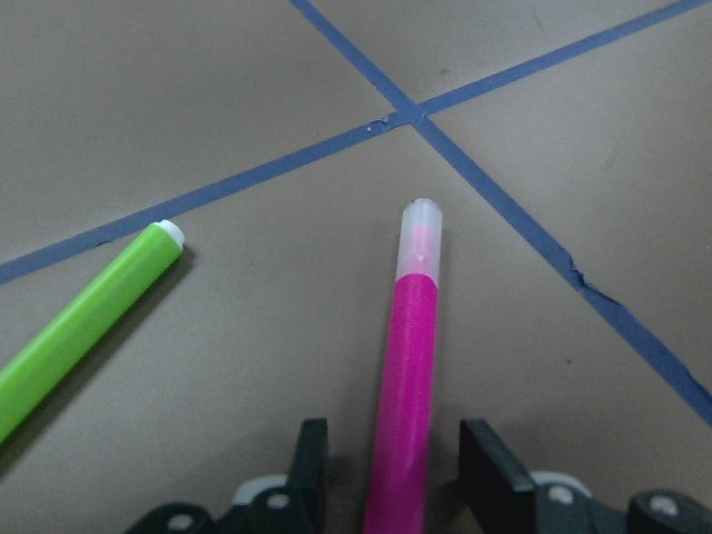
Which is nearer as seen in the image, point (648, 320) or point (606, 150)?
point (648, 320)

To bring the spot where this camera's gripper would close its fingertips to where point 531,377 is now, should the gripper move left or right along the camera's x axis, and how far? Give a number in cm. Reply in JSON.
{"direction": "right", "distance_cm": 4.5}

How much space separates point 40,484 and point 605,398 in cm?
17.6

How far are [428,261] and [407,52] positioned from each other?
148 mm

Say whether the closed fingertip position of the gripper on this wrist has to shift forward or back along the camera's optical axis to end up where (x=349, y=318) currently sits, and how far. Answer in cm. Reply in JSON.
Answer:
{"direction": "forward", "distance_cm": 2.4}

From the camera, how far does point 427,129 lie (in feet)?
0.797

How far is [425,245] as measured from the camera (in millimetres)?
189

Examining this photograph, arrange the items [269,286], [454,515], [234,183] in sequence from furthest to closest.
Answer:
1. [234,183]
2. [269,286]
3. [454,515]

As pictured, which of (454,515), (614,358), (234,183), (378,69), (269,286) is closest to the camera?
(454,515)

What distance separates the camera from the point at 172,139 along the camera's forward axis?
243 millimetres

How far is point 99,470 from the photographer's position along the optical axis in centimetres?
15.6

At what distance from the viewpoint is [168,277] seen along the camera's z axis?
19.6 centimetres

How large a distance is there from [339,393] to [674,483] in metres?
0.102

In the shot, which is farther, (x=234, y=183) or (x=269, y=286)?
(x=234, y=183)

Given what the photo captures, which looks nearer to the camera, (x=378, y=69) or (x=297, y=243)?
(x=297, y=243)

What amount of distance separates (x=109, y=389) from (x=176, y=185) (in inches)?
3.70

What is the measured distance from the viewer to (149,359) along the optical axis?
0.177m

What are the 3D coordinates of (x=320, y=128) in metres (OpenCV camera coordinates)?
(-0.018, -0.066, 0.245)

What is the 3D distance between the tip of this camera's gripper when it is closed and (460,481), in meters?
0.021

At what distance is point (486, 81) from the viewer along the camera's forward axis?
0.263 metres

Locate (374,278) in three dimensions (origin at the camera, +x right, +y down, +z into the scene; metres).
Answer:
(0.006, 0.004, 0.194)

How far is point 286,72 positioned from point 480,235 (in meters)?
0.141

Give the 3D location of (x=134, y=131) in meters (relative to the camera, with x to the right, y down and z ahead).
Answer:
(-0.107, -0.065, 0.247)

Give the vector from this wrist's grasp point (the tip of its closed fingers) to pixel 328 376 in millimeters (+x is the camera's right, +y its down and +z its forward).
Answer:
(-22, -21, 11)

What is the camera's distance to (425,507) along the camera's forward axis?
0.484 feet

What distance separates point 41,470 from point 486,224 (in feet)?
0.575

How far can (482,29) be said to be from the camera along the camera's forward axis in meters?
0.291
